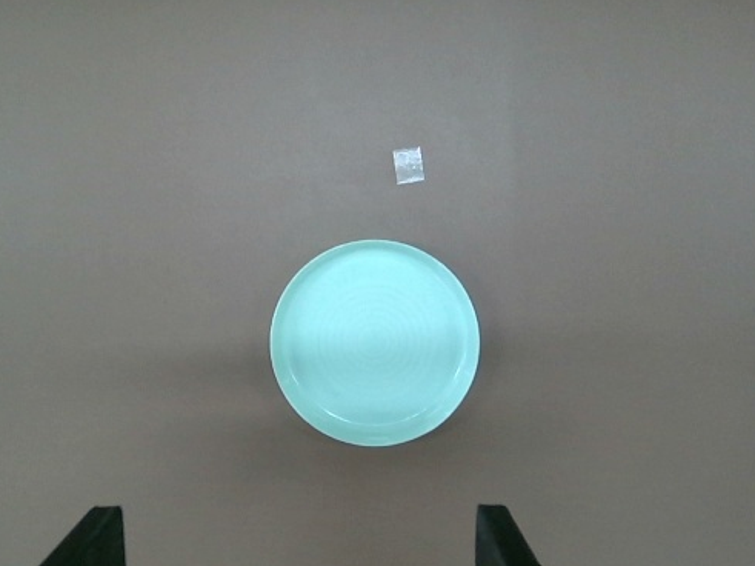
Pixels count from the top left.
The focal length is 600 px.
Measured sideways from the fingers, the position of the green plate at (x=375, y=334) is 43 mm to the right.
The horizontal offset in the image from the tool tip to the small pale scrap at (x=406, y=157) is 69 mm to the right.
Seen from the wrist camera, the small pale scrap at (x=406, y=157) sits off the gripper axis vertically, at 149 mm up.
